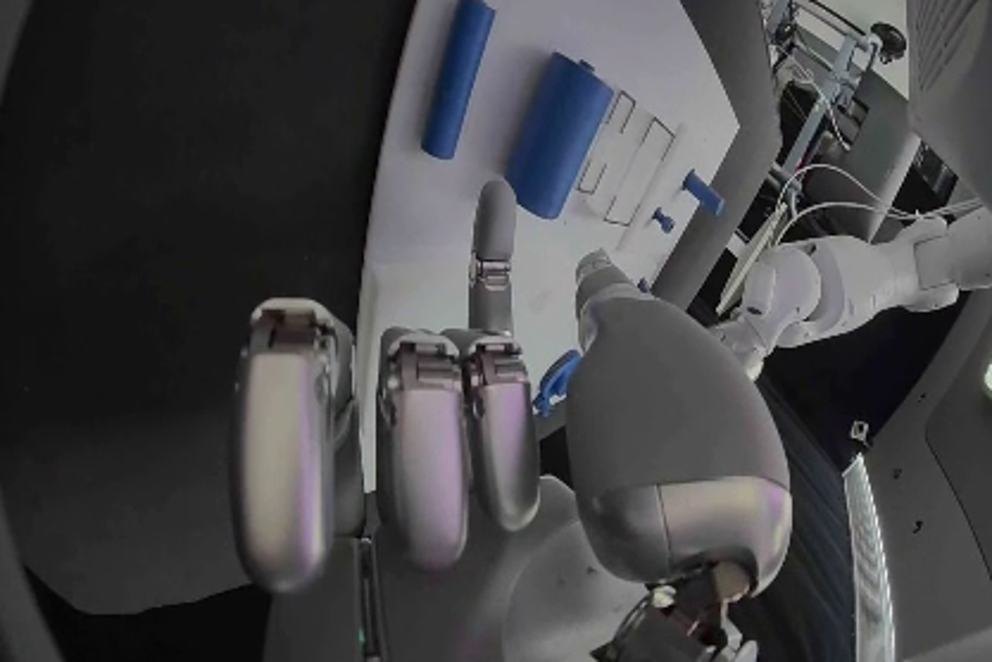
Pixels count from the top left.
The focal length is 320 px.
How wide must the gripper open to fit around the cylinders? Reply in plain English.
About 3.2 cm.
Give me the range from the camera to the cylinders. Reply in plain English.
It's roughly 14.0 cm from the lens.
